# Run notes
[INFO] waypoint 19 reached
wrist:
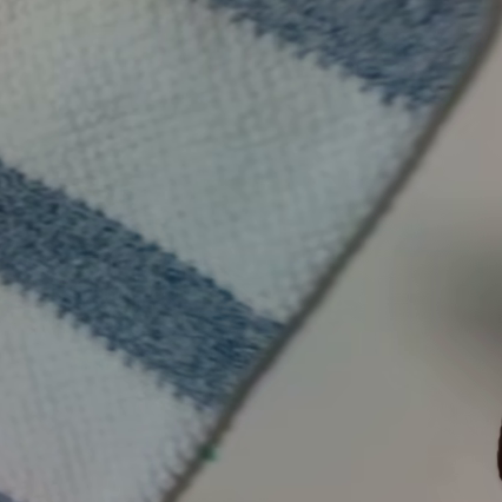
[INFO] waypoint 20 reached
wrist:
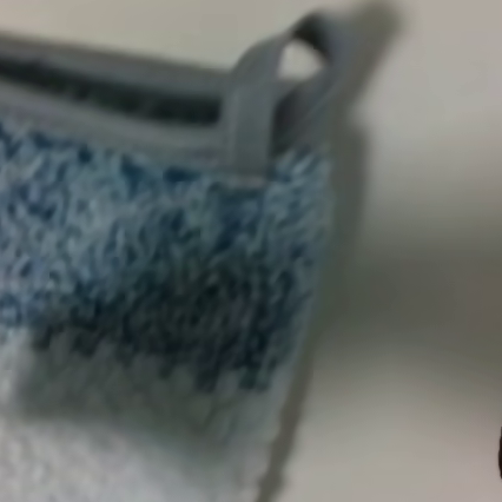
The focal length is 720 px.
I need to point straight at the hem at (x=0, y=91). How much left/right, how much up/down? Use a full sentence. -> To point right at the hem at (x=0, y=91), I need to shift 1.4 inches left and 1.9 inches up.
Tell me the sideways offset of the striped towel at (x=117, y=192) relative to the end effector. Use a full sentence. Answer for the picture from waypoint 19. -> Taken left-right from the claw, the striped towel at (x=117, y=192) is located 1.2 inches left.
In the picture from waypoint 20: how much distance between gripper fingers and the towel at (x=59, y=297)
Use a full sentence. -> The Euclidean distance from the gripper fingertips to the towel at (x=59, y=297) is 1.5 inches.
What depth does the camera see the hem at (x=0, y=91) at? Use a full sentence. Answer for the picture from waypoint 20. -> The hem at (x=0, y=91) appears at a camera distance of 4.9 inches.
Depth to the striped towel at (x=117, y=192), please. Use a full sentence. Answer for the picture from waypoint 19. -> The camera sees the striped towel at (x=117, y=192) at a depth of 10.9 inches.
